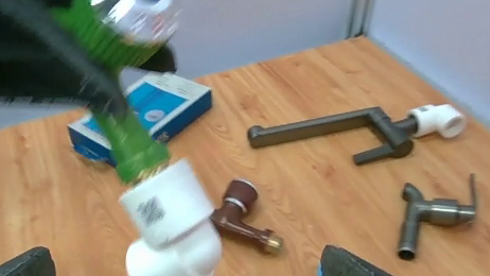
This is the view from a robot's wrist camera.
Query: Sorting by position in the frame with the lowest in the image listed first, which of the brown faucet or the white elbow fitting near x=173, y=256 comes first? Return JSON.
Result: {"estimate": "the white elbow fitting"}
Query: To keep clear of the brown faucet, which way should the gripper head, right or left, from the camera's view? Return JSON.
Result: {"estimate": "left"}
